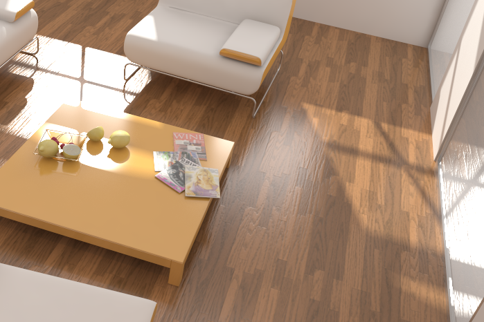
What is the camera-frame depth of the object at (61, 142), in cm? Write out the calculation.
Edges: (38, 143), (83, 147)
Real size parallel to the image plane ≈ 22.9 cm
Apparent size = √((83 − 38)² + (147 − 143)²) = 45 px
Focal length ≈ 610 px
Depth = focal length × real size ÷ apparent size = 610 × 22.9 ÷ 45 = 310.4 cm
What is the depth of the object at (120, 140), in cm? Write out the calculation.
Edges: (108, 139), (130, 139)
Real size parallel to the image plane ≈ 11.2 cm
Apparent size = 130 − 108 = 22 px
Depth = focal length × real size ÷ apparent size = 610 × 11.2 ÷ 22 = 310.5 cm
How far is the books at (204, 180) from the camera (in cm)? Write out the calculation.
Edges: (185, 182), (219, 182)
Real size parallel to the image plane ≈ 16.9 cm
Apparent size = 219 − 185 = 34 px
Depth = focal length × real size ÷ apparent size = 610 × 16.9 ÷ 34 = 303.2 cm
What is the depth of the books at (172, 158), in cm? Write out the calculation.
Edges: (153, 163), (199, 159)
Real size parallel to the image plane ≈ 23.6 cm
Apparent size = √((199 − 153)² + (163 − 159)²) = 46 px
Depth = focal length × real size ÷ apparent size = 610 × 23.6 ÷ 46 = 313.0 cm
